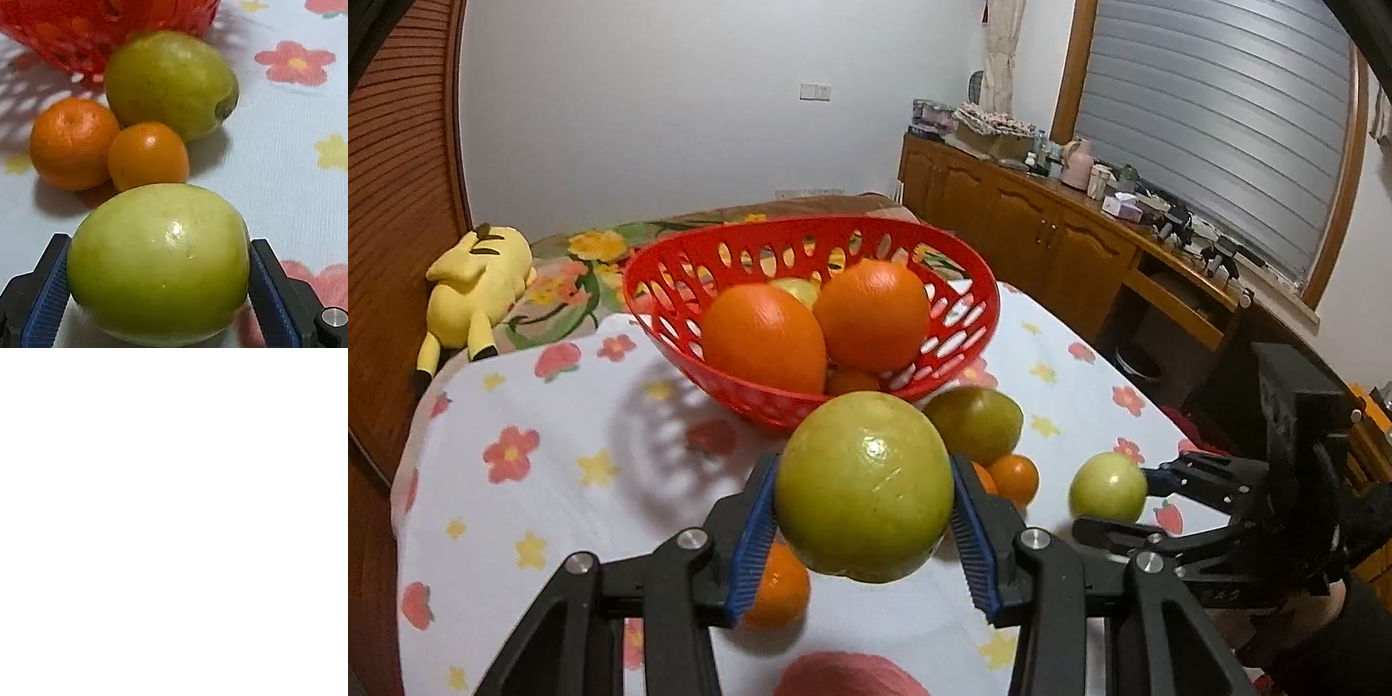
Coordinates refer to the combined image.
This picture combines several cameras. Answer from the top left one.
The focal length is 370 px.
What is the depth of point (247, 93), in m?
0.213
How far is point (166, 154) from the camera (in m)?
0.147
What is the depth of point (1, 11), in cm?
17.3
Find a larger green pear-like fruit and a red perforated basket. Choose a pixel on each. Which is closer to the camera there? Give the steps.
Larger green pear-like fruit: pixel (170, 86), depth: about 15.7 cm
Red perforated basket: pixel (109, 13), depth: about 17.8 cm
Compare the depths: 15.7 < 17.8
Closer to the camera: larger green pear-like fruit
